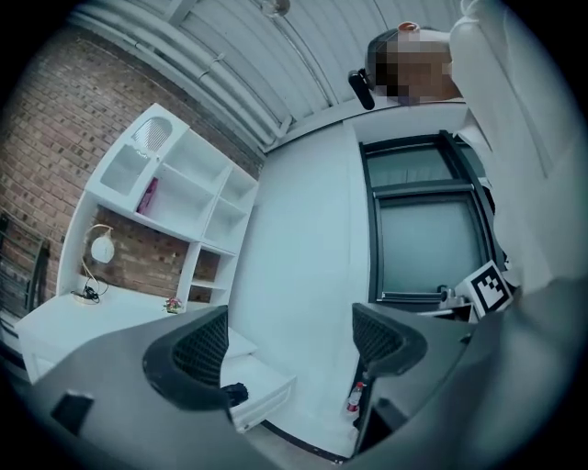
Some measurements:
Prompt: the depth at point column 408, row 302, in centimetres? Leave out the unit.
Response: 69.0

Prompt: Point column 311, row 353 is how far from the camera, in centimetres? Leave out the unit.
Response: 63.4

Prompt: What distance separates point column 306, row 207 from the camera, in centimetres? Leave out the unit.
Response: 105.3

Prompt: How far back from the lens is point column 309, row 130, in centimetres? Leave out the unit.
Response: 138.3

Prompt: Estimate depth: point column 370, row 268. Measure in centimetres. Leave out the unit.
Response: 85.8

